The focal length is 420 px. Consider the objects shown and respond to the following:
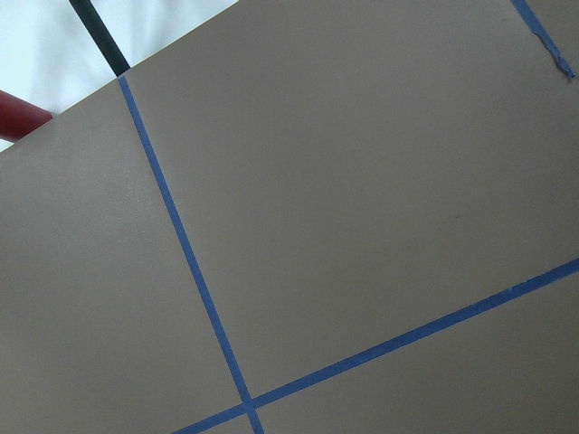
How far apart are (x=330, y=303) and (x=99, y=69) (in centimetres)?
50.2

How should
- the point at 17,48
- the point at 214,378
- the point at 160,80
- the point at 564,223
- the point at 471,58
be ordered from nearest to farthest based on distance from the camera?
1. the point at 564,223
2. the point at 471,58
3. the point at 214,378
4. the point at 160,80
5. the point at 17,48

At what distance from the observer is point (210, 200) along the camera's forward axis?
1.484ft

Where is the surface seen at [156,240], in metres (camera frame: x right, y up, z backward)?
(-0.147, -0.023, -0.463)

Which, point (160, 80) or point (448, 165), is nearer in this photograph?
point (448, 165)

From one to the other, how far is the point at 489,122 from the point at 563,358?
0.215 m

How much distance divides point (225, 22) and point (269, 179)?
190 mm

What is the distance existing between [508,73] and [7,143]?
0.661 metres

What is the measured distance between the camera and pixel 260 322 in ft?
1.388

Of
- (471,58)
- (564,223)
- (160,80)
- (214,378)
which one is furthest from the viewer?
(160,80)

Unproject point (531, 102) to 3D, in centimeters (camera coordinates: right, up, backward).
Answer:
(21.9, 10.6, -38.1)

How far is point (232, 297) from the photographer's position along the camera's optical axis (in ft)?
1.421

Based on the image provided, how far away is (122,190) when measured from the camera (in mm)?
482

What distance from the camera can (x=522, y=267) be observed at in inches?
14.48

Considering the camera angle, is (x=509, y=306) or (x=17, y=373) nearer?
(x=509, y=306)

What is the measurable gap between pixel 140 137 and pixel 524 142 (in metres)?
0.397

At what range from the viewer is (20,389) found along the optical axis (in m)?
0.487

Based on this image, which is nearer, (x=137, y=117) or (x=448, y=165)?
(x=448, y=165)

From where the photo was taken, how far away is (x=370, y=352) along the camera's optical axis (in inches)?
15.46

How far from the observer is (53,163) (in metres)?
0.512

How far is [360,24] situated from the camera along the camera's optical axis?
431mm

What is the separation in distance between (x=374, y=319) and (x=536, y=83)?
0.262m

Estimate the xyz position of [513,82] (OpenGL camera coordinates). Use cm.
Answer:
(20.6, 12.6, -38.7)
